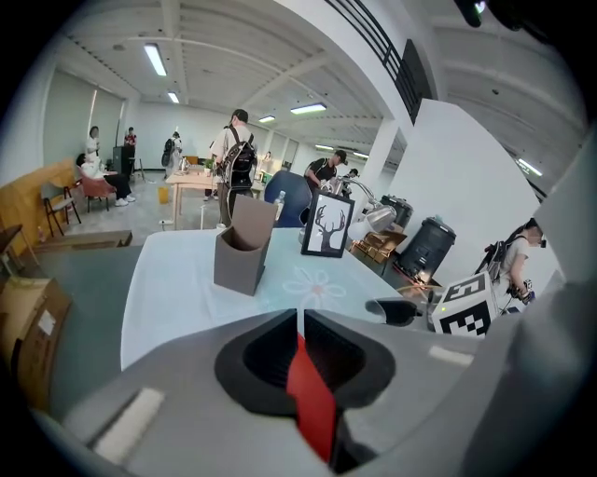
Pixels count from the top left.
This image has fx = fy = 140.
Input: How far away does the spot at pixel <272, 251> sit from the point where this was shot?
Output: About 39.1 centimeters.
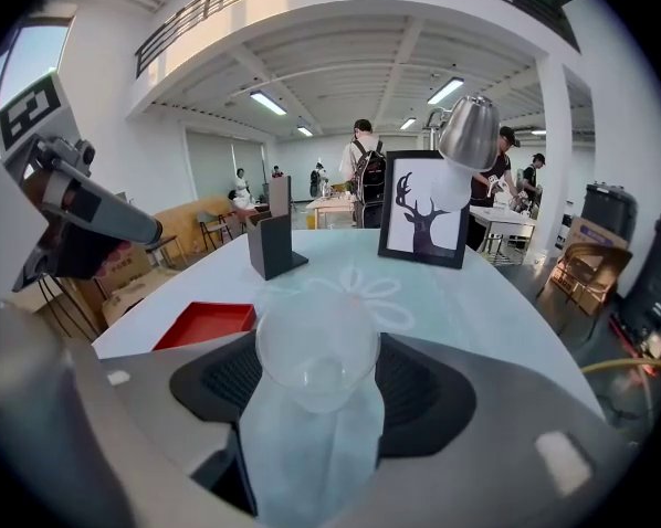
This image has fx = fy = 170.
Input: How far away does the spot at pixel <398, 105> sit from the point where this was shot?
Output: About 268.4 centimeters.
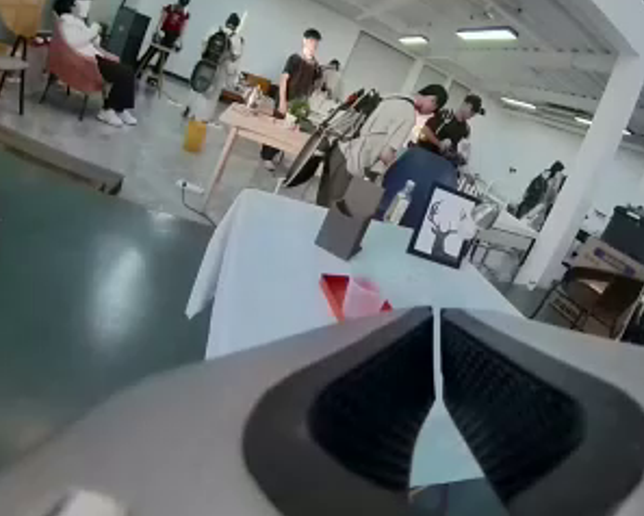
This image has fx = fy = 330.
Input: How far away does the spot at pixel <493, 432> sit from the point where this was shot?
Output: About 8.9 centimeters.
